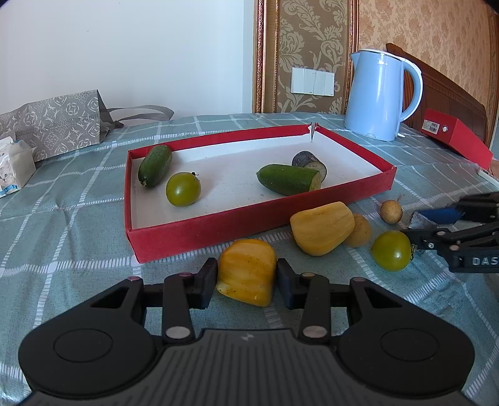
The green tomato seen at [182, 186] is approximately 1.4 inches in width.
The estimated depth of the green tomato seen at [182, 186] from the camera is 8.5 inches.
